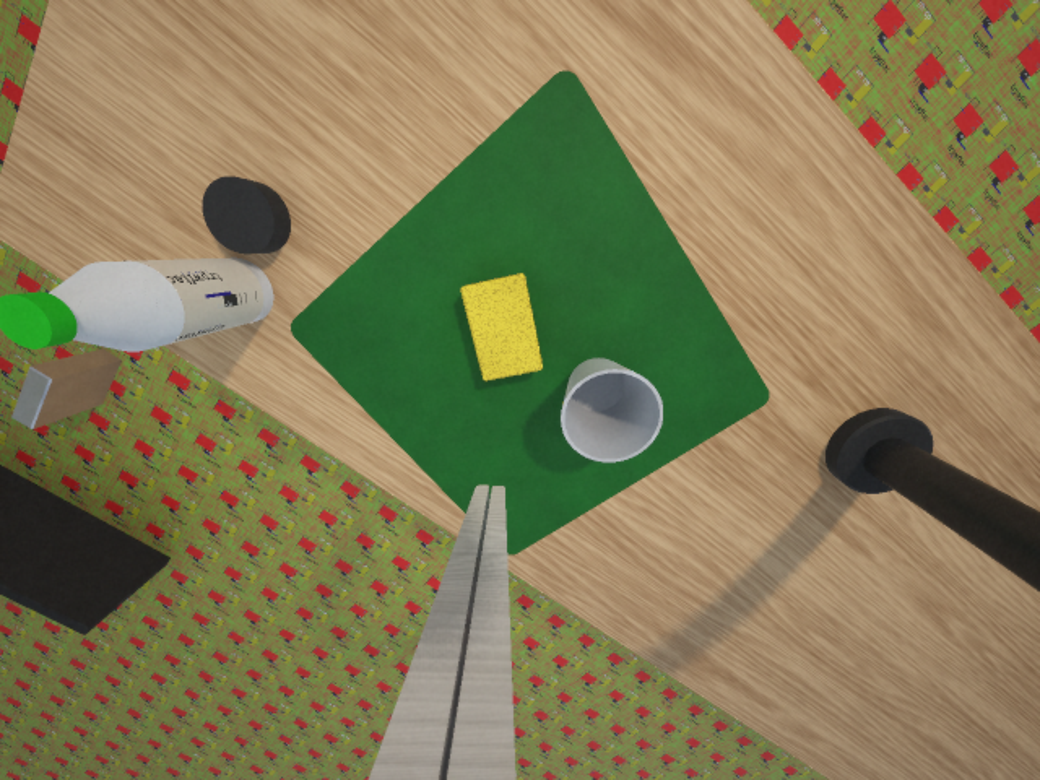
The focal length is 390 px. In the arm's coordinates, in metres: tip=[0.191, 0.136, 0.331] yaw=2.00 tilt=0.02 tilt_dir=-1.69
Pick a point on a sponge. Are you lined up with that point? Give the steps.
Sponge: at (502, 327)
Going straight down, the gripper lands at: (520, 326)
Error right in the image ≈ -0.016 m
Error up in the image ≈ -0.001 m
Image right, in the arm's axes = (cos(yaw), sin(yaw)) = (cos(2.00), sin(2.00)) = (-0.416, 0.909)
Image up, in the arm's axes = (-sin(yaw), cos(yaw)) = (-0.909, -0.416)
Move = error right × image right + error up × image up = -0.016 × (-0.416, 0.909) + (-0.001) × (-0.909, -0.416) = (0.008, -0.014) m
Goal = tip + move = (0.191, 0.136) + (0.008, -0.014) = (0.199, 0.122) m
Distance to move = √(0.008² + (-0.014)²) = 0.016 m
Lined up (within 0.02 m)? 0.016 < 0.02, so yes
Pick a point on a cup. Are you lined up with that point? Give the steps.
Cup: at (610, 411)
Going straight down, the gripper lands at: (520, 326)
Error right in the image ≈ 0.091 m
Error up in the image ≈ -0.088 m
Image right, in the arm's axes = (cos(yaw), sin(yaw)) = (cos(2.00), sin(2.00)) = (-0.416, 0.909)
Image up, in the arm's axes = (-sin(yaw), cos(yaw)) = (-0.909, -0.416)
Move = error right × image right + error up × image up = 0.091 × (-0.416, 0.909) + (-0.088) × (-0.909, -0.416) = (0.042, 0.119) m
Goal = tip + move = (0.191, 0.136) + (0.042, 0.119) = (0.233, 0.255) m
Distance to move = √(0.042² + 0.119²) = 0.126 m
Lined up (within 0.02 m)? 0.126 ≥ 0.02, so no
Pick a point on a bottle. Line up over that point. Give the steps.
Bottle: at (140, 304)
Going straight down, the gripper lands at: (520, 326)
Error right in the image ≈ -0.243 m
Error up in the image ≈ 0.029 m
Image right, in the arm's axes = (cos(yaw), sin(yaw)) = (cos(2.00), sin(2.00)) = (-0.416, 0.909)
Image up, in the arm's axes = (-sin(yaw), cos(yaw)) = (-0.909, -0.416)
Move = error right × image right + error up × image up = -0.243 × (-0.416, 0.909) + 0.029 × (-0.909, -0.416) = (0.075, -0.233) m
Goal = tip + move = (0.191, 0.136) + (0.075, -0.233) = (0.266, -0.097) m
Distance to move = √(0.075² + (-0.233)²) = 0.245 m
Lined up already (within 0.02 m)? 0.245 ≥ 0.02, so no
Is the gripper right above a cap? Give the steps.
Cap: at (246, 215)
Going straight down, the gripper lands at: (520, 326)
Error right in the image ≈ -0.232 m
Error up in the image ≈ 0.090 m
Image right, in the arm's axes = (cos(yaw), sin(yaw)) = (cos(2.00), sin(2.00)) = (-0.416, 0.909)
Image up, in the arm's axes = (-sin(yaw), cos(yaw)) = (-0.909, -0.416)
Move = error right × image right + error up × image up = -0.232 × (-0.416, 0.909) + 0.090 × (-0.909, -0.416) = (0.015, -0.248) m
Goal = tip + move = (0.191, 0.136) + (0.015, -0.248) = (0.206, -0.112) m
Distance to move = √(0.015² + (-0.248)²) = 0.248 m
Lined up (within 0.02 m)? 0.248 ≥ 0.02, so no
